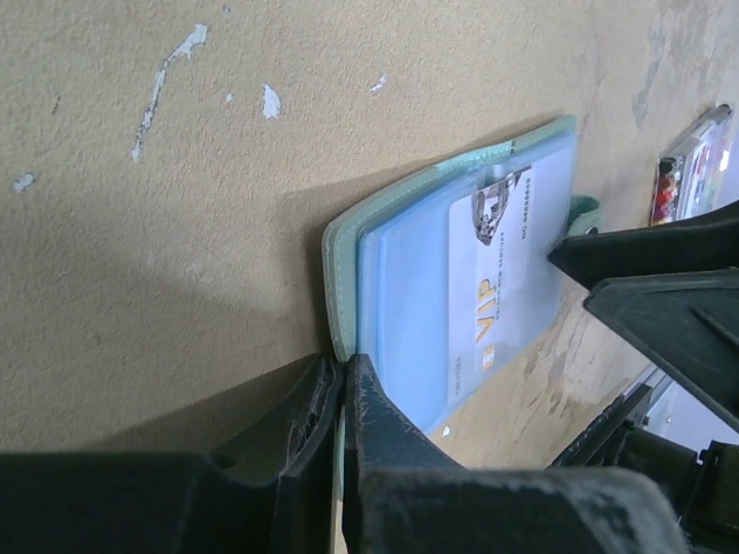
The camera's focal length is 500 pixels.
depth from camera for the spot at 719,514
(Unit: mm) approximately 358 mm
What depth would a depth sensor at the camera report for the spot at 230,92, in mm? approximately 108 mm
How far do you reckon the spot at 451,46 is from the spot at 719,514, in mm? approximately 390 mm
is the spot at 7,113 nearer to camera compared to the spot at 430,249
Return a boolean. true
